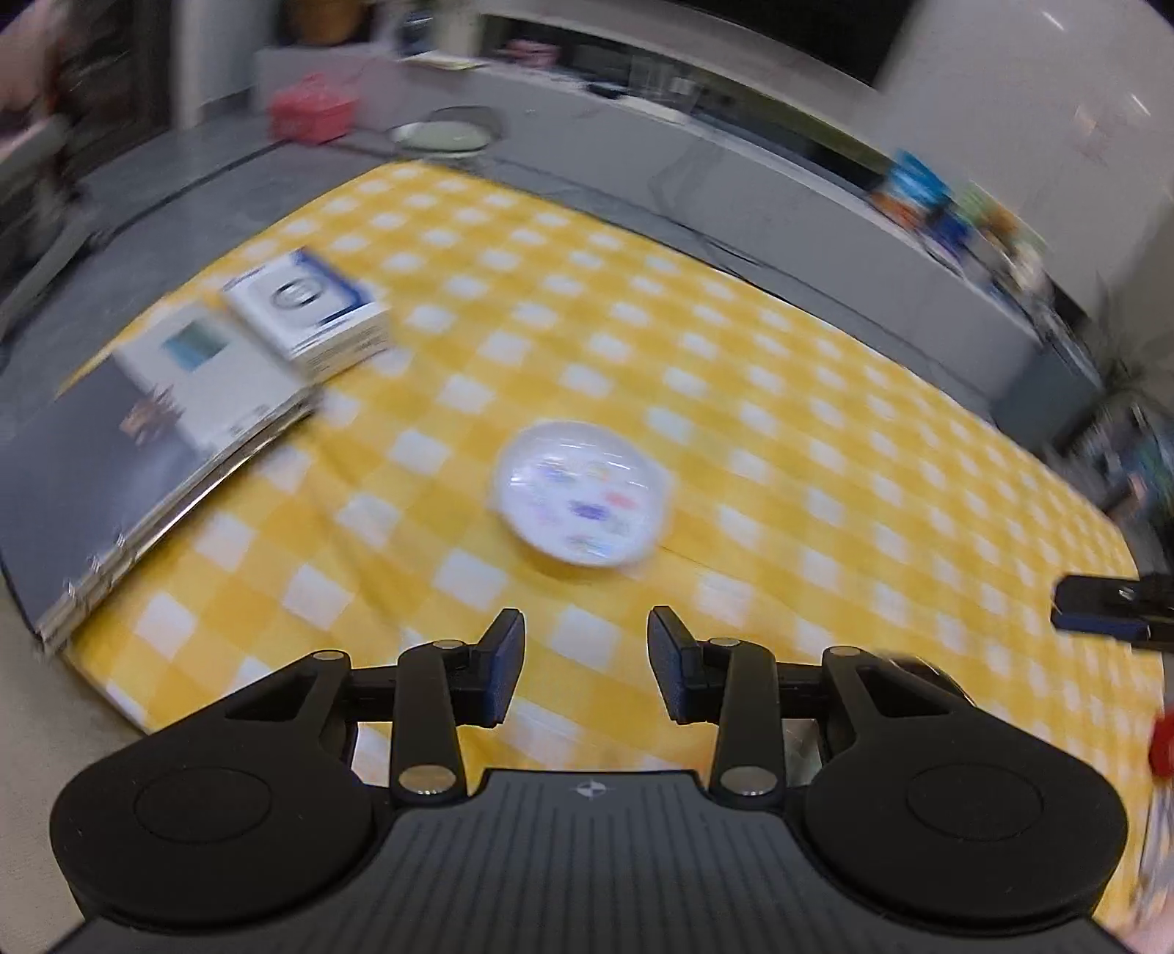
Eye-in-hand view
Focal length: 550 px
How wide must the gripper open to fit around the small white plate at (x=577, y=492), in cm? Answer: 9.7 centimeters
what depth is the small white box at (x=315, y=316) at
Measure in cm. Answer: 29.5 centimeters
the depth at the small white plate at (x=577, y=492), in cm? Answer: 30.3 centimeters
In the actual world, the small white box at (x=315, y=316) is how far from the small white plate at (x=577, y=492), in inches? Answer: 7.6 inches
